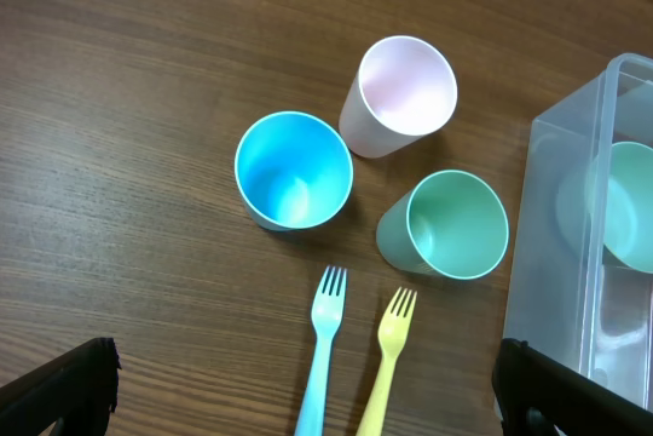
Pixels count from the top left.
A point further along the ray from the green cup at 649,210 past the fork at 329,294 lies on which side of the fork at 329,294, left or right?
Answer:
left
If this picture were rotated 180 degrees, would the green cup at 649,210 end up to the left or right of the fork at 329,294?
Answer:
left
